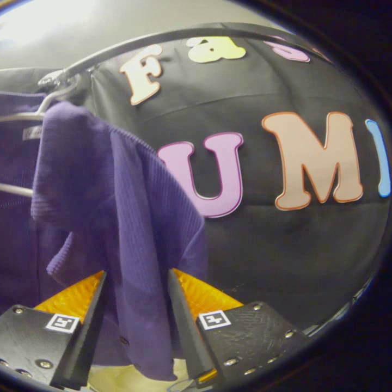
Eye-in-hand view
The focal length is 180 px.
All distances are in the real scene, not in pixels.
**Question:** How far is the spot at (248,180) away from the spot at (195,139)? A rough figure will do.
**Answer:** roughly 22 cm

**Question:** In this picture, how far from the camera is the spot at (194,188)? A rough figure will do.
**Answer:** roughly 57 cm

**Question:** What distance is the spot at (195,139) from the camera at? A rough figure will do.
**Answer:** roughly 54 cm

**Question:** Depth estimate for the spot at (248,180), please. A rough figure will do.
**Answer:** roughly 50 cm

**Question:** Check whether the distance from the camera to the spot at (246,211) is below 110 cm. Answer yes or no.
**Answer:** yes

**Question:** depth from camera for the spot at (181,126)
A rough figure will do.
**Answer:** roughly 56 cm

**Question:** Guess how far the spot at (177,156) is from the lens. A rough figure will do.
**Answer:** roughly 58 cm

**Question:** What's the 3D distance the spot at (246,211) to the spot at (177,156)? A rough figure will do.
**Answer:** roughly 30 cm

